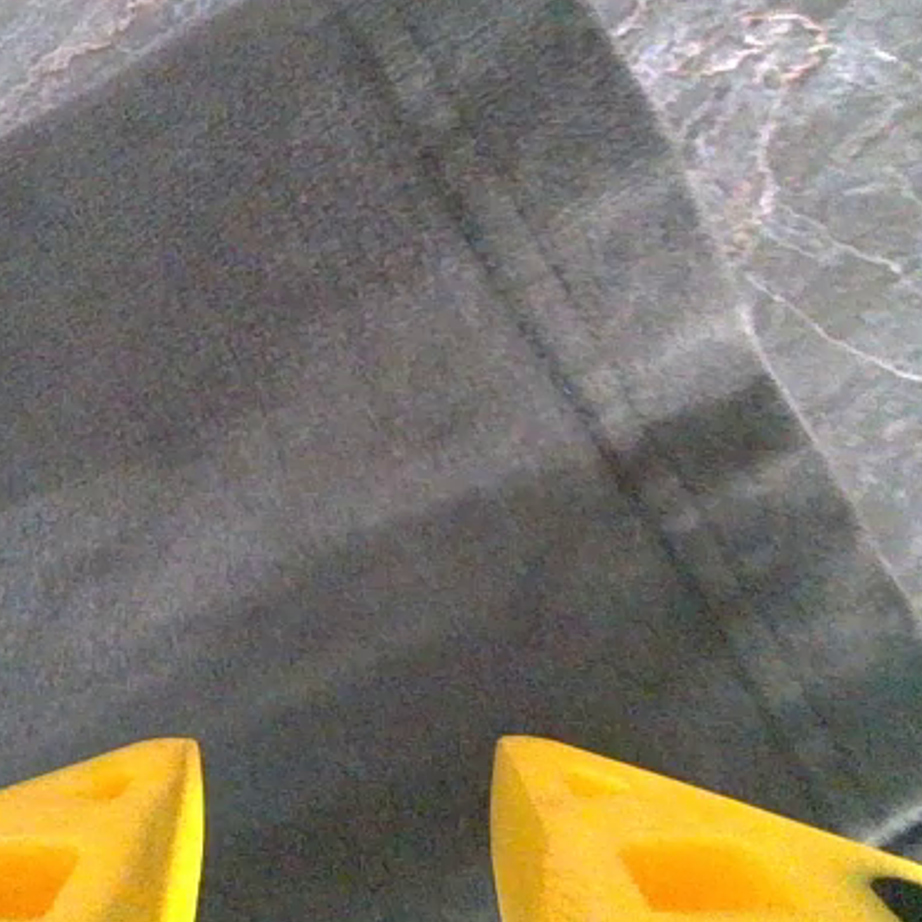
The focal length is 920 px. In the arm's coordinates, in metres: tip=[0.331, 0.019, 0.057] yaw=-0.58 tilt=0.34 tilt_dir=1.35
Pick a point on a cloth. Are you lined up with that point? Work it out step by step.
Cloth: pixel (307, 411)
Spot straight below the gripper: (377, 667)
Offset right in the image ≈ -0.008 m
Offset up in the image ≈ 0.034 m
Image right, in the arm's axes = (cos(yaw), sin(yaw)) = (cos(-0.58), sin(-0.58)) = (0.836, -0.548)
Image up, in the arm's axes = (-sin(yaw), cos(yaw)) = (0.548, 0.836)
Move = offset right * image right + offset up * image up = -0.008 * (0.836, -0.548) + 0.034 * (0.548, 0.836) = (0.012, 0.033) m
Target = tip + move = (0.331, 0.019) + (0.012, 0.033) = (0.343, 0.052) m
Length of the move = sqrt(0.012^2 + 0.033^2) = 0.035 m
Lined up (within 0.02 m)? 0.035 >= 0.02, so no
